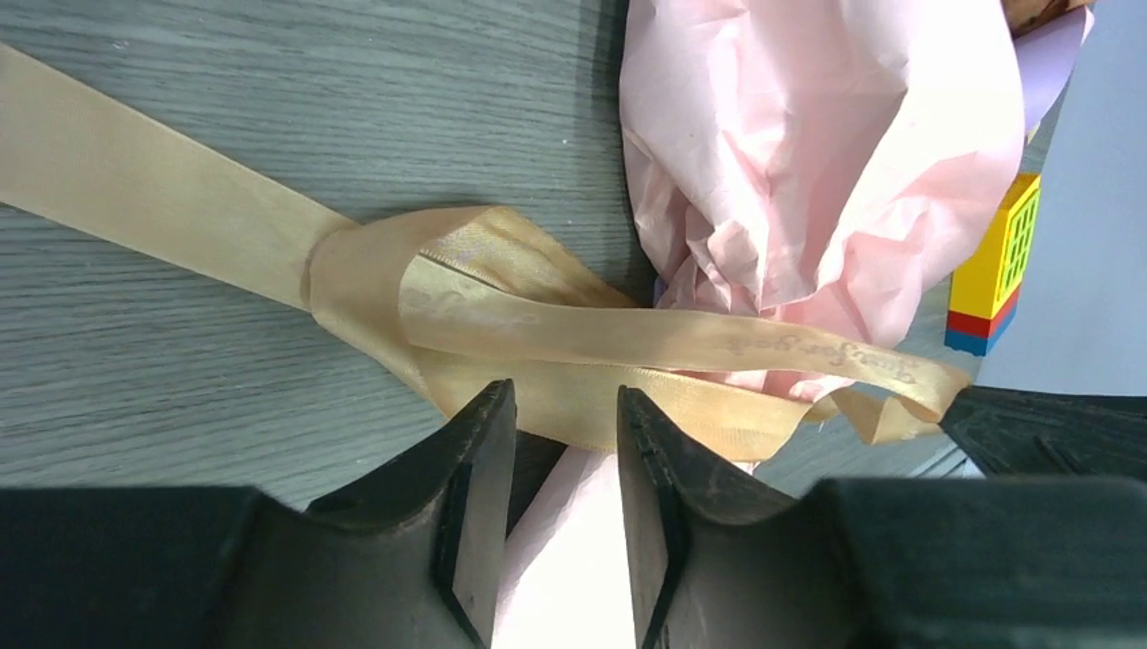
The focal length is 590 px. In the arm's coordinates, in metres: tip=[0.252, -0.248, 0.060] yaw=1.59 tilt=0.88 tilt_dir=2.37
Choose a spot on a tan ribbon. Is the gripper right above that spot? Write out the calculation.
Tan ribbon: at (448, 290)
Spot straight below the gripper: (510, 373)
Gap right in the image ≈ -0.014 m
Gap up in the image ≈ 0.025 m
Image right, in the arm's axes = (cos(yaw), sin(yaw)) = (cos(1.59), sin(1.59)) = (-0.019, 1.000)
Image up, in the arm's axes = (-sin(yaw), cos(yaw)) = (-1.000, -0.019)
Move = gap right × image right + gap up × image up = -0.014 × (-0.019, 1.000) + 0.025 × (-1.000, -0.019) = (-0.025, -0.014) m
New position = tip + move = (0.252, -0.248) + (-0.025, -0.014) = (0.227, -0.262) m
Length of the move = √((-0.025)² + (-0.014)²) = 0.029 m
Lined up (within 0.02 m)? 0.029 ≥ 0.02, so no
